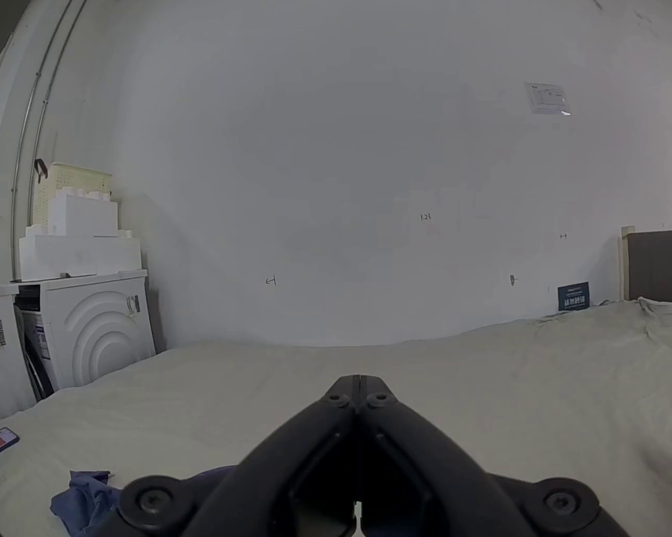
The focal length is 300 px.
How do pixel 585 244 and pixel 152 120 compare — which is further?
pixel 152 120

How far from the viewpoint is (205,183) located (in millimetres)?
1247

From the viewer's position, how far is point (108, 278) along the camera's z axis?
973 mm

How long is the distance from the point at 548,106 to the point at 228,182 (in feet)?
4.90

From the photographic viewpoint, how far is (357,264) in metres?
1.16

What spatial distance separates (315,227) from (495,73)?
3.498 ft

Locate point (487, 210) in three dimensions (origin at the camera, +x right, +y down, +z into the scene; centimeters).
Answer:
(59.9, -22.4, 106.0)

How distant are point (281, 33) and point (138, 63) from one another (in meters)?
0.99

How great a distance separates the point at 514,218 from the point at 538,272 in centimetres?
24.9

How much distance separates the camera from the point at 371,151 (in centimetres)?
112.0

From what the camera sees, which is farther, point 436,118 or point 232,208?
point 232,208

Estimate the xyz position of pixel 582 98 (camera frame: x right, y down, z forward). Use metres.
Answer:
(1.171, -0.806, 0.924)

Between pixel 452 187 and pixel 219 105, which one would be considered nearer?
pixel 452 187

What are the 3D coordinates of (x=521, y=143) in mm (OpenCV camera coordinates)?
(775, -523, 1012)

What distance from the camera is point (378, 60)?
3.553 feet

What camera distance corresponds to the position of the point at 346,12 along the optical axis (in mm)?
1083

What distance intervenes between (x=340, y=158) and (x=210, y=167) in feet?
2.00

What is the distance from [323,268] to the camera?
117.9 cm

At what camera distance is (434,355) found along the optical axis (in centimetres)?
87.4

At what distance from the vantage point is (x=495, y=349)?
0.82 m

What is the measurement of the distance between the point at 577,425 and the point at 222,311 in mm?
1298
